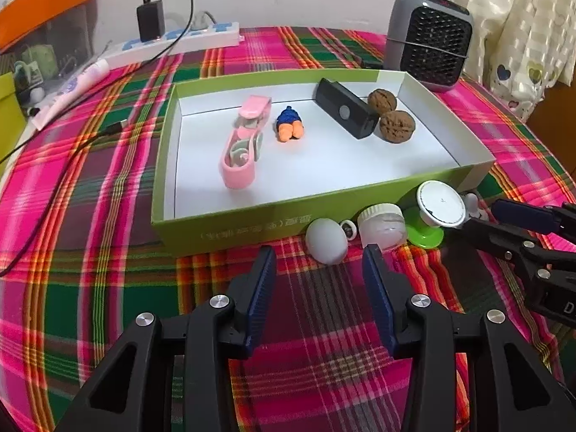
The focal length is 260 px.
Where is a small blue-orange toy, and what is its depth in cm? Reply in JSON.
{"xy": [289, 122], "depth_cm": 19.9}
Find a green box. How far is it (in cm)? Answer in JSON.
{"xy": [251, 230], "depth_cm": 12.8}
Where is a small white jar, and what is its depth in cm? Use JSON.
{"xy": [380, 225], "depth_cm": 13.4}
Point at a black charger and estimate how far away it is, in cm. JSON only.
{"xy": [150, 20], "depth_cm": 28.0}
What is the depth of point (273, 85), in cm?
22.4
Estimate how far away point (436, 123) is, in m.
0.23
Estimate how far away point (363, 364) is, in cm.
10.5
